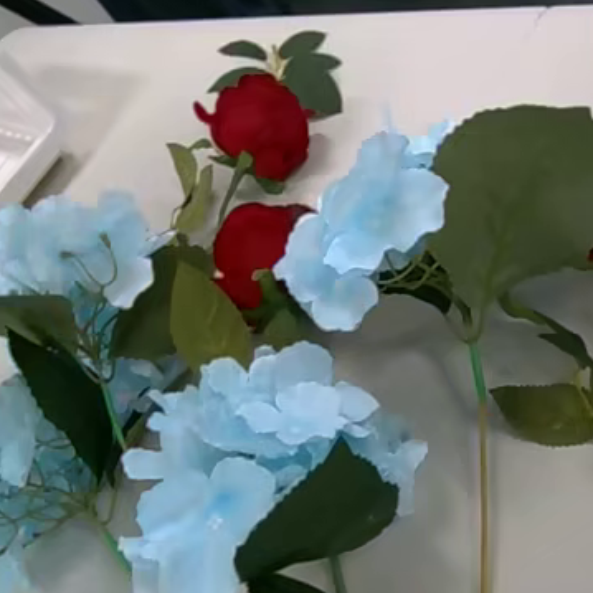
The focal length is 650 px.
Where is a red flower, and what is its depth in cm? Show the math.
Pixel: (268, 119)
Edge pixels: (233, 86), (291, 173)
Span in pixels = sqrt((291 - 233)**2 + (173 - 86)**2) = 105 px
Real span ~ 7.3 cm
Depth = focal length * real span / span in pixels = 650 * 7.3 / 105 = 45.2 cm
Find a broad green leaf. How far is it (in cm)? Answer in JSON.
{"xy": [512, 197], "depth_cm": 29.7}
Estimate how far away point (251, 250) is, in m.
0.380
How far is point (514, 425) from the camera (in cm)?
32.3
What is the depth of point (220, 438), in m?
0.259
